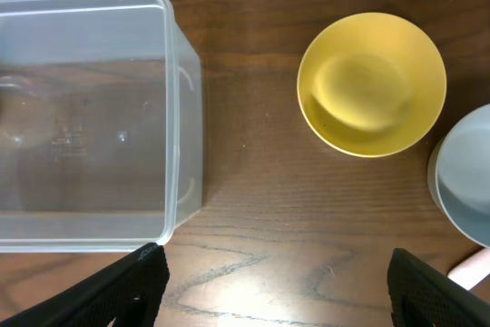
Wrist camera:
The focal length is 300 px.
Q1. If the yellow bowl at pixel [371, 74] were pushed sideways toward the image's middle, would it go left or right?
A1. left

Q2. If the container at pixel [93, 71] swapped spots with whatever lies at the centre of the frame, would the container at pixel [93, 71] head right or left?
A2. right

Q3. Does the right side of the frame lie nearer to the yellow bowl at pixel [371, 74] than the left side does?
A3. yes

